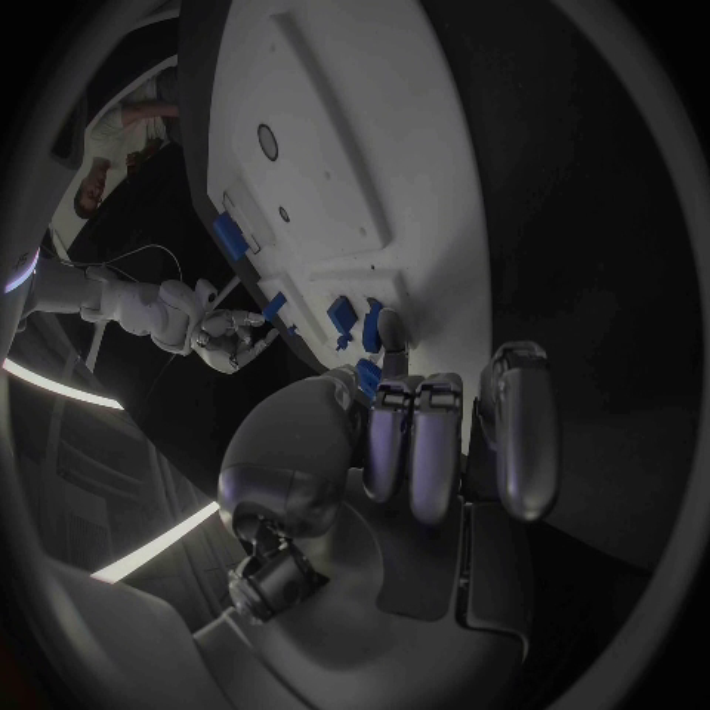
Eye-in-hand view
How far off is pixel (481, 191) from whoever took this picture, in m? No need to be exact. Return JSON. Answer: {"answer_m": 0.06}
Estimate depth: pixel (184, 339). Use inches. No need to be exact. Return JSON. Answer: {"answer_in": 12}
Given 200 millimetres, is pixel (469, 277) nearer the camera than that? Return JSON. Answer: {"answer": true}
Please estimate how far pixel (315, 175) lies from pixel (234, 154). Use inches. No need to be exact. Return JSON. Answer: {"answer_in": 5}
